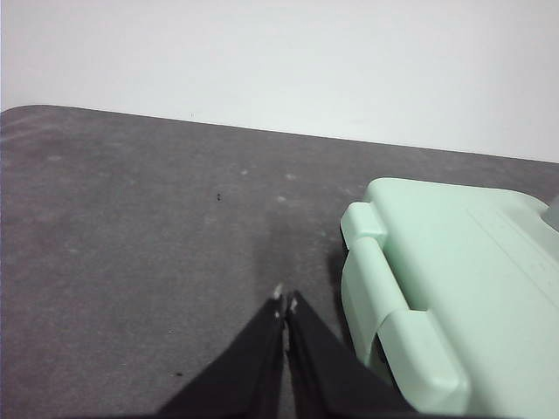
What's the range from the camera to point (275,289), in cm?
33.6 centimetres.

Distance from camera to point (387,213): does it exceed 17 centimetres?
Yes.

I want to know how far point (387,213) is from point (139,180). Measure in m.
0.307 metres.

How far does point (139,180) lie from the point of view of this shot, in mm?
474 millimetres.

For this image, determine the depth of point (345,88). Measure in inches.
26.9 inches.

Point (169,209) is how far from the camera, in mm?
426 millimetres.

